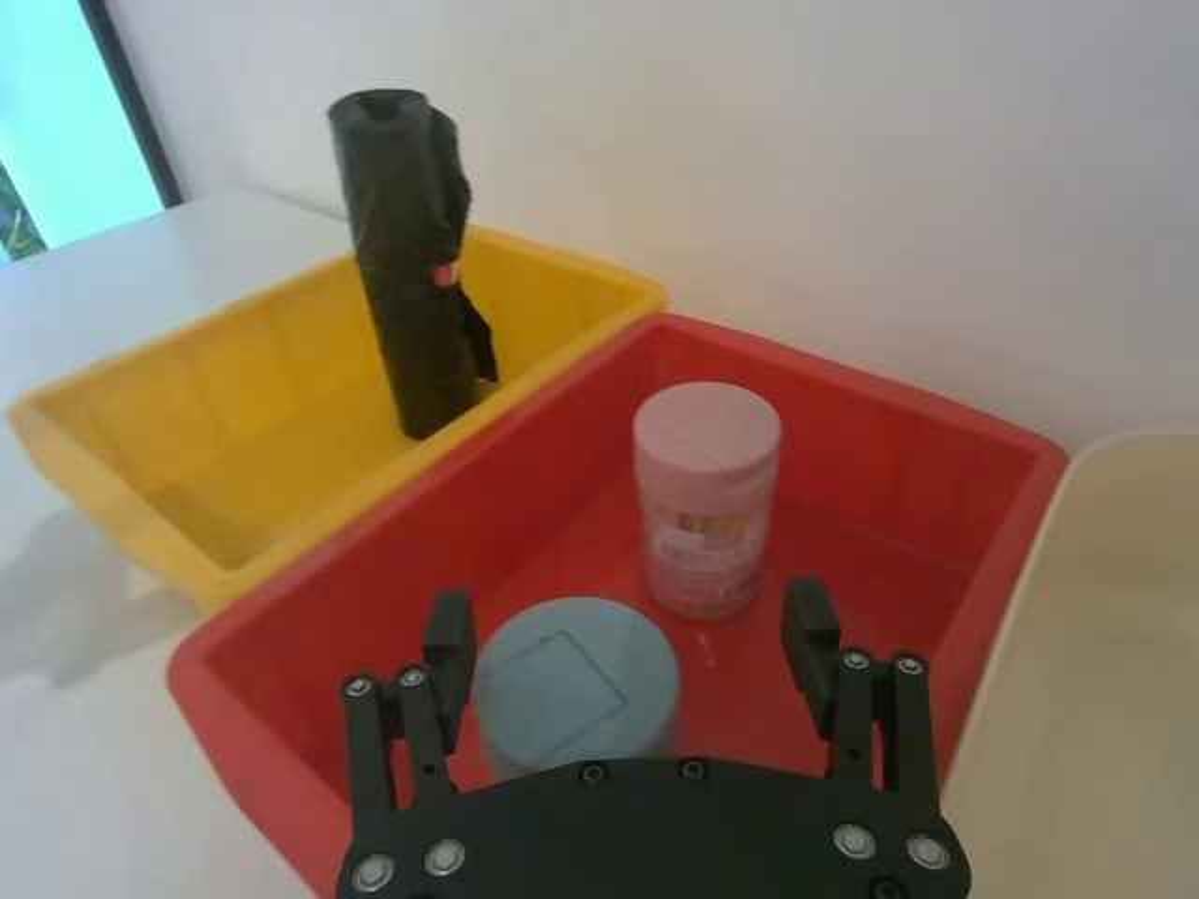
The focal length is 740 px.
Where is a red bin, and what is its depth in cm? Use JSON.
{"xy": [900, 506], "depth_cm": 29.4}
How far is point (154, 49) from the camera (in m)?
0.684
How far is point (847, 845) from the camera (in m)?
0.098
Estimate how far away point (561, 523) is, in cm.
32.0
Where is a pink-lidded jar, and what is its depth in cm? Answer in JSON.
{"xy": [709, 491], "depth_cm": 23.7}
